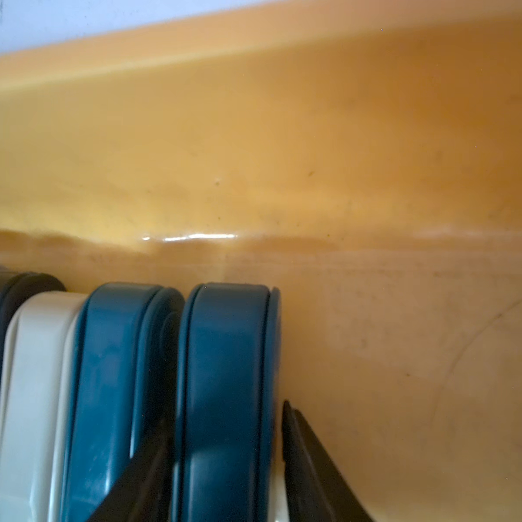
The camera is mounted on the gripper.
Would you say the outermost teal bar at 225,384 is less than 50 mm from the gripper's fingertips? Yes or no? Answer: Yes
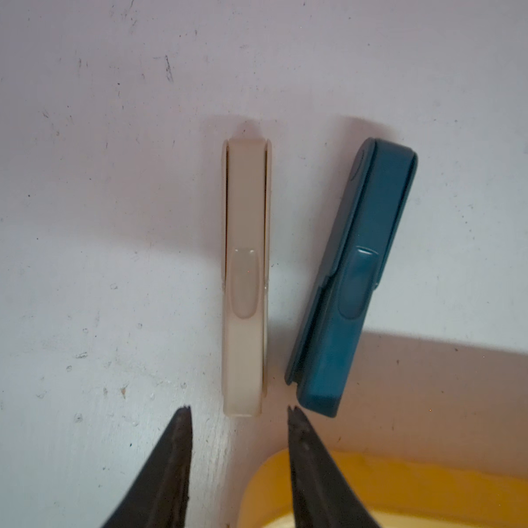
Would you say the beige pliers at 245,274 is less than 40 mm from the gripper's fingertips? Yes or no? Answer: No
